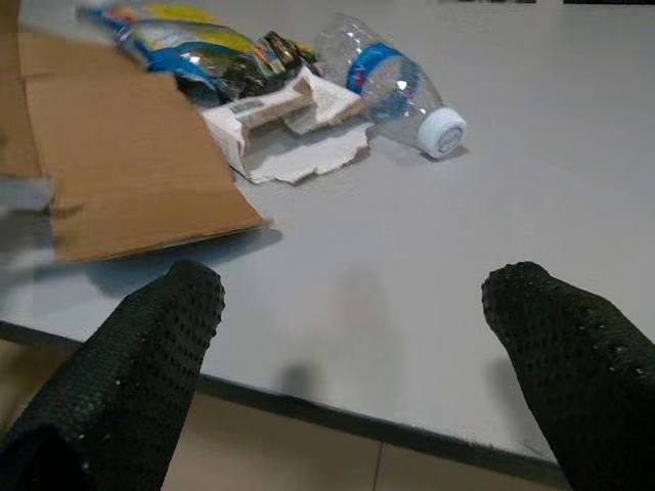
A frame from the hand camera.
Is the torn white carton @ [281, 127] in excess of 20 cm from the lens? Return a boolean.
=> True
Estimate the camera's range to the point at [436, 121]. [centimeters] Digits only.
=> 27
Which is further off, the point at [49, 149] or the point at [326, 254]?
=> point at [49, 149]
